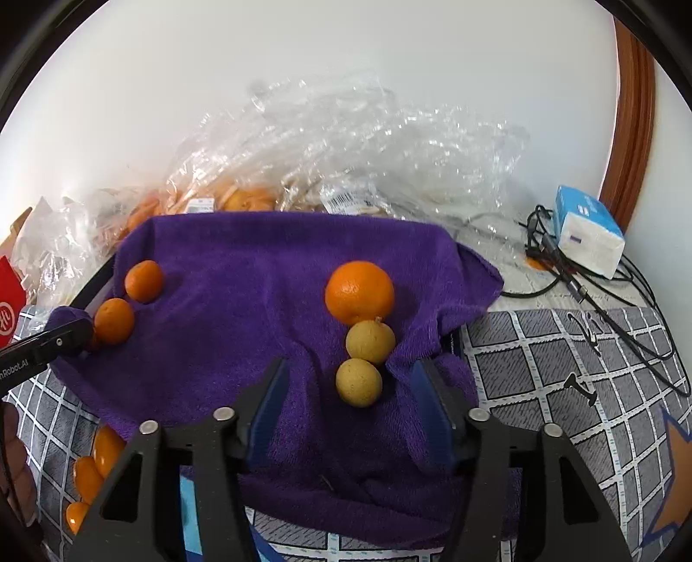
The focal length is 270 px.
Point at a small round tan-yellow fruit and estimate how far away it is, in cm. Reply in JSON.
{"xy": [359, 383], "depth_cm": 12.3}
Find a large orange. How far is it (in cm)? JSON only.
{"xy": [359, 292], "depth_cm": 15.1}
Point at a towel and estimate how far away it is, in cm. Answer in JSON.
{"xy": [242, 277], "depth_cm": 21.0}
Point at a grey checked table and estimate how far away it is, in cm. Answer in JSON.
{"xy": [562, 359], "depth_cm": 13.9}
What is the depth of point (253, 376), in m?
0.146
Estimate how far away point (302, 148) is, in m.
0.275
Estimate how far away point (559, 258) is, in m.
0.213
